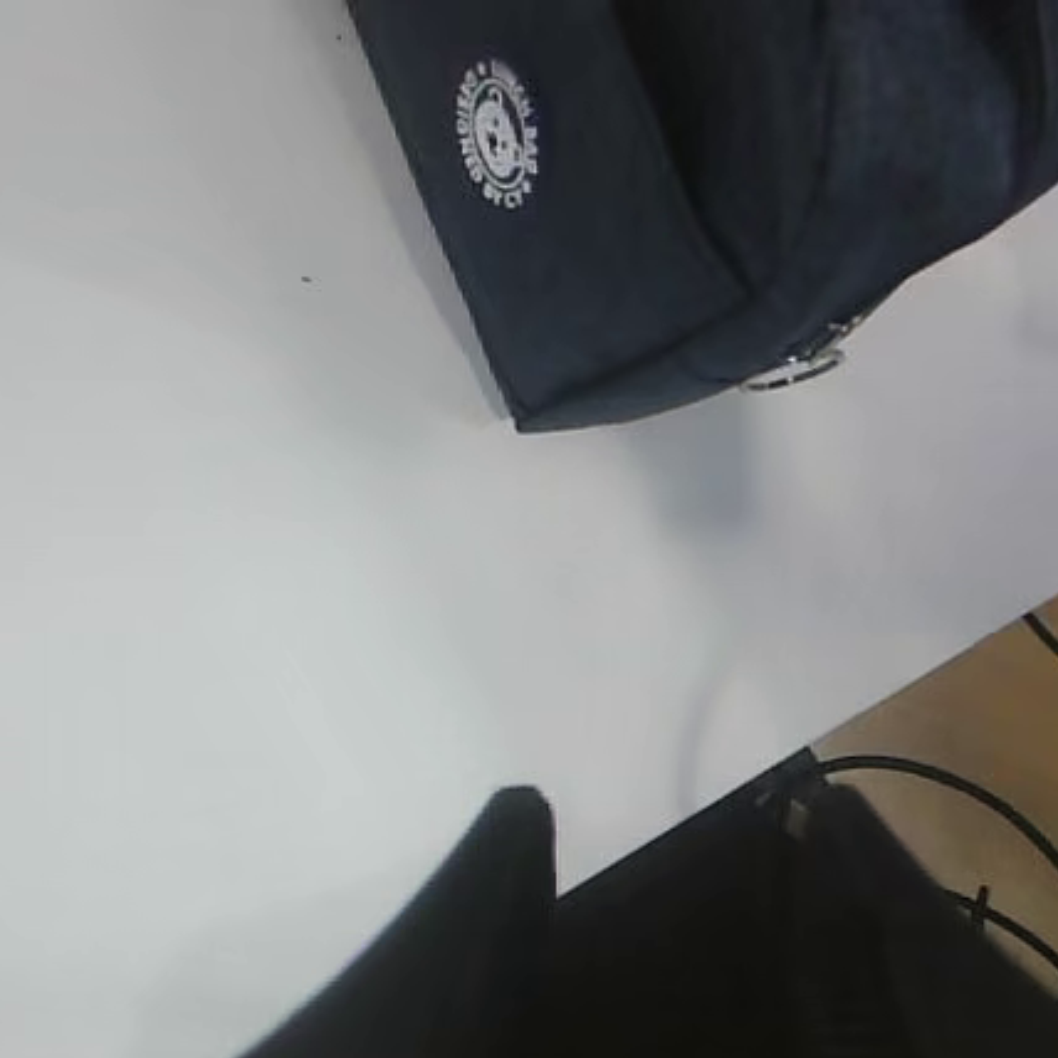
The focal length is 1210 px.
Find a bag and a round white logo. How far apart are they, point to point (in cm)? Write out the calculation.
Bag: at (676, 191), depth ~ 24.9 cm
Round white logo: at (495, 112), depth ~ 28.1 cm
Difference in the image plane ~ 4.9 cm
Depth difference = 28.1 - 24.9 = 3.2 cm
Straight-line distance = sqrt(difference in the image plane**2 + depth difference**2) = sqrt(4.9**2 + 3.2**2) = 5.9 cm
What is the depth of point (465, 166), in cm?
30.3
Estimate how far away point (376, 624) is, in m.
0.331
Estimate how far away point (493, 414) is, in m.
0.347
